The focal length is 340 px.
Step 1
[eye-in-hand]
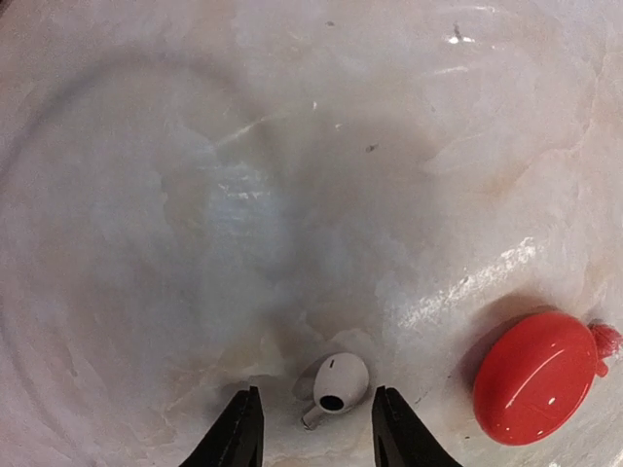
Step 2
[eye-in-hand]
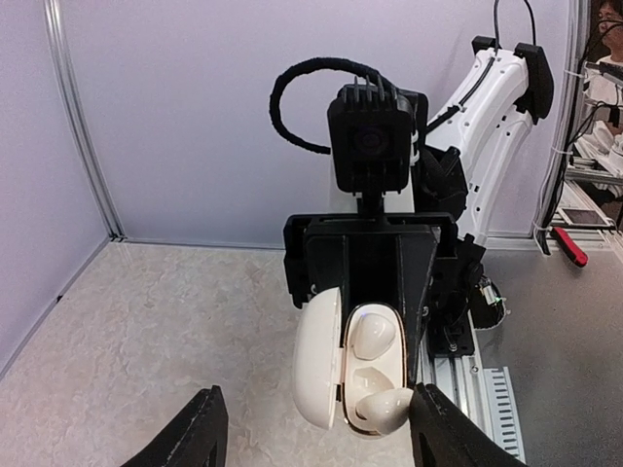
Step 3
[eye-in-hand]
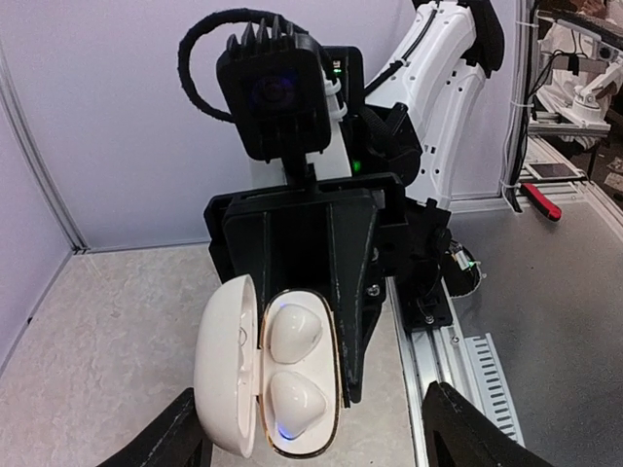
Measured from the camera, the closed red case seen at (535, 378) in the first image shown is 0.08 metres away.
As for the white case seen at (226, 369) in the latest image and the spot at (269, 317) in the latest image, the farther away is the spot at (269, 317) in the latest image.
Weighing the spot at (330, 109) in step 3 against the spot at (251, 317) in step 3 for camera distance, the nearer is the spot at (251, 317) in step 3.
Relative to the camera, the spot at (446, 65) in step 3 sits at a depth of 0.30 metres.
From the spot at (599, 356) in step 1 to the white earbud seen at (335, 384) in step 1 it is 0.10 metres.
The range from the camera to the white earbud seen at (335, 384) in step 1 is 0.08 metres.
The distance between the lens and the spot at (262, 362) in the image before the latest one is 0.47 metres.
